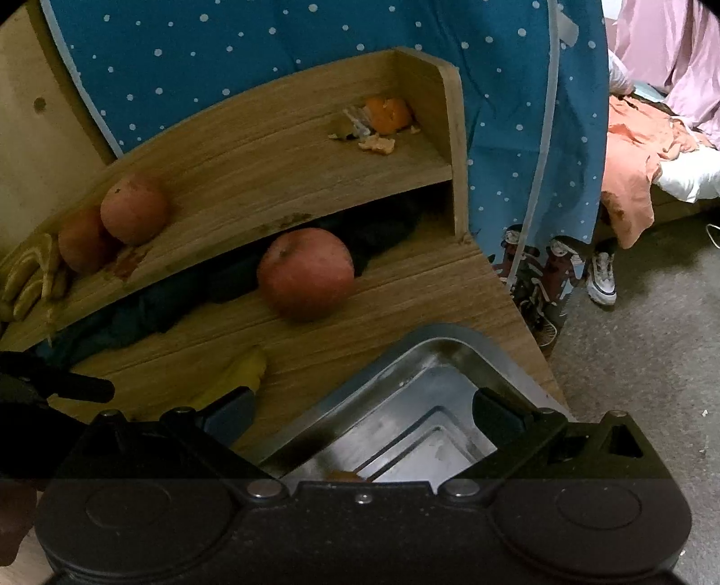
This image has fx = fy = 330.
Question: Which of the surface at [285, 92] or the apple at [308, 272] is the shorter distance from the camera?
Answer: I'd say the apple at [308, 272].

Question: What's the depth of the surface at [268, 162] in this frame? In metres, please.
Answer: It's 0.272 metres away.

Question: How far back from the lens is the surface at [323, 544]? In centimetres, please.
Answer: Maybe 4.2 centimetres.

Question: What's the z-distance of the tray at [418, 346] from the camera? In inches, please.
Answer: Close to 7.9 inches.

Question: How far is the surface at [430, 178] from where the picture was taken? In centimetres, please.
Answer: I'd say 22.0 centimetres.

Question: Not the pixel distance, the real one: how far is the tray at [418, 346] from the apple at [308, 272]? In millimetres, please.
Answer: Somewhere around 80 millimetres.

